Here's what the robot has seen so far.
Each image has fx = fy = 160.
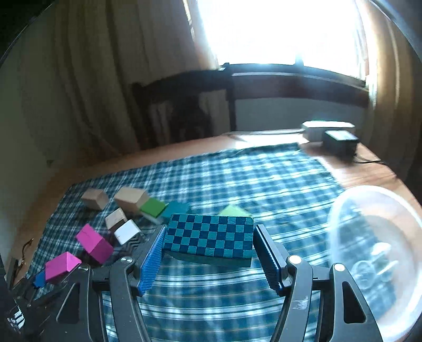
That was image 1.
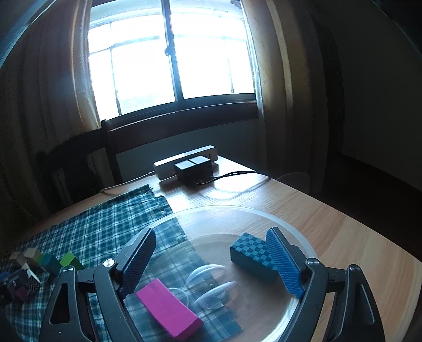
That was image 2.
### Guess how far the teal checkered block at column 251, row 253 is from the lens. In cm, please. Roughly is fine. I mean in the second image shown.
16 centimetres

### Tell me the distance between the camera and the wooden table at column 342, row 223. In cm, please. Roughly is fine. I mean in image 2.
19 centimetres

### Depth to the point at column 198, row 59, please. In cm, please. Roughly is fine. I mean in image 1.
47 centimetres

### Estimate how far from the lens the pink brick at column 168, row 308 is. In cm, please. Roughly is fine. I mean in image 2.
11 centimetres

